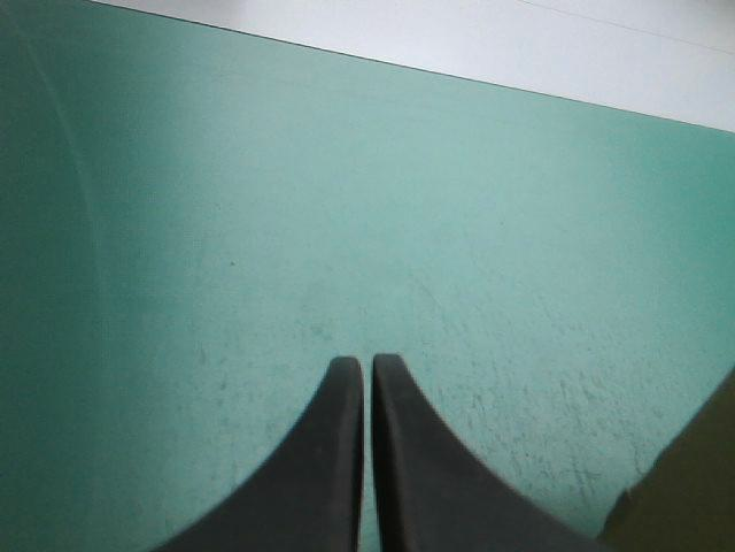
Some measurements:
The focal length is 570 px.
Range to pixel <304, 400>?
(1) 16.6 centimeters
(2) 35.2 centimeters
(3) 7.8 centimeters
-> 2
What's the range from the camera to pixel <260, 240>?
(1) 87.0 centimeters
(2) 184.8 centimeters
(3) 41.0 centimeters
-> 3
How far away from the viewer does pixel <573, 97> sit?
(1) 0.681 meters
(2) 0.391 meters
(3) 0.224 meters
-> 1
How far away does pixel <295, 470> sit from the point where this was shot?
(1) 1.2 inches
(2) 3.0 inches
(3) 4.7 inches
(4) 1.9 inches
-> 2
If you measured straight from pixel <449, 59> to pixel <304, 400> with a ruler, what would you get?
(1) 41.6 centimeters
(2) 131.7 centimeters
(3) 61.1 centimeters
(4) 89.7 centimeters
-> 1
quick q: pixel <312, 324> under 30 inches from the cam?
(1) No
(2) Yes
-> 2
